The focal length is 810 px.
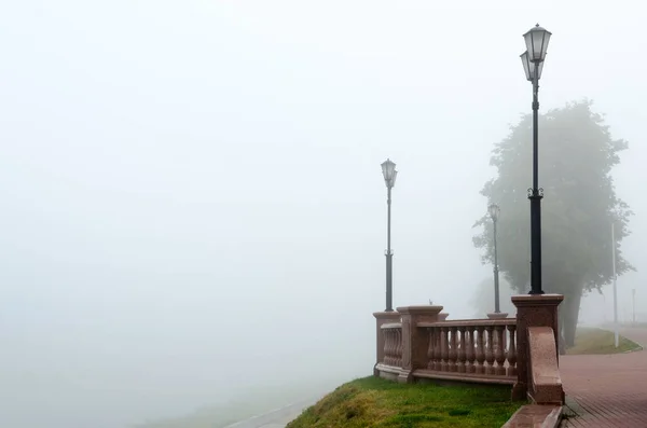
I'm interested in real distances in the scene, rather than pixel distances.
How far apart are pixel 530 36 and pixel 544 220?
28747mm

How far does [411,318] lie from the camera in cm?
1612

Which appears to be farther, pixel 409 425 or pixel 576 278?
pixel 576 278

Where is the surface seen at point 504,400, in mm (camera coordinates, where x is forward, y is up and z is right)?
(12477, -2888, 2796)

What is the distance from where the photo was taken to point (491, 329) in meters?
13.6

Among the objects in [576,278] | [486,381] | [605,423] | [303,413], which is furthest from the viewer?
[576,278]

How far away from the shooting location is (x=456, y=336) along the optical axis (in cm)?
1504

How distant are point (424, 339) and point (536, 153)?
14.5 ft

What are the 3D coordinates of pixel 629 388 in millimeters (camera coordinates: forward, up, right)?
(14438, -3129, 5476)

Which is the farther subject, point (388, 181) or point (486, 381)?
point (388, 181)

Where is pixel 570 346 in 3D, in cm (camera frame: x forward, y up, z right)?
(4369, -719, 1341)

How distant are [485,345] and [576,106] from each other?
35370 millimetres

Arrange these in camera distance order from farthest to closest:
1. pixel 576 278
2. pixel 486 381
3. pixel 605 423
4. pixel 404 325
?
pixel 576 278
pixel 404 325
pixel 486 381
pixel 605 423

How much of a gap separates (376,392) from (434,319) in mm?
1922

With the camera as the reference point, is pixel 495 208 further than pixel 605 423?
Yes

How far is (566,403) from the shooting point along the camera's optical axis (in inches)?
469

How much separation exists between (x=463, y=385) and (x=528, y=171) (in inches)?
1237

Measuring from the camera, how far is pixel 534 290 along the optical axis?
13.2m

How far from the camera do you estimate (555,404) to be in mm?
10992

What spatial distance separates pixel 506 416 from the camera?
10625mm

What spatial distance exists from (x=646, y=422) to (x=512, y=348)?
325 cm

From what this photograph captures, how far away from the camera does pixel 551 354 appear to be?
11.8m

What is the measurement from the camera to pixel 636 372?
1925 centimetres
